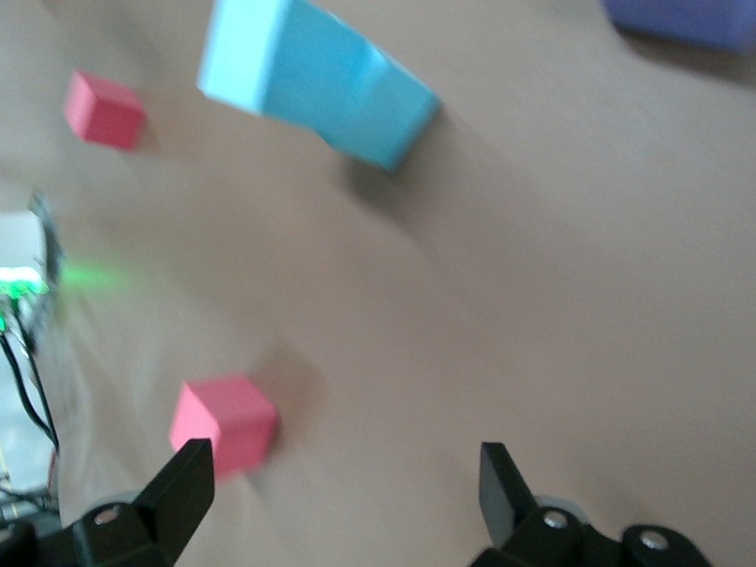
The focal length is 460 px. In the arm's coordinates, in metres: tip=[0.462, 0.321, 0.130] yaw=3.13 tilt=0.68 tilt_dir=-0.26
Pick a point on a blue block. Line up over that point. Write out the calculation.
Blue block: pixel (281, 59)
Spot straight below the gripper: (503, 390)
Error right in the picture ≈ -0.063 m
Error up in the picture ≈ 0.175 m
Picture right, in the arm's axes = (cos(yaw), sin(yaw)) = (cos(3.13), sin(3.13)) = (-1.000, 0.012)
Picture up, in the arm's axes = (-sin(yaw), cos(yaw)) = (-0.012, -1.000)
Move = error right * picture right + error up * picture up = -0.063 * (-1.000, 0.012) + 0.175 * (-0.012, -1.000) = (0.061, -0.176) m
New position = tip + move = (0.462, 0.321) + (0.061, -0.176) = (0.523, 0.145) m
Distance to move = sqrt(0.061^2 + (-0.176)^2) = 0.186 m
Lined up before moving (within 0.02 m)? 0.186 >= 0.02, so no
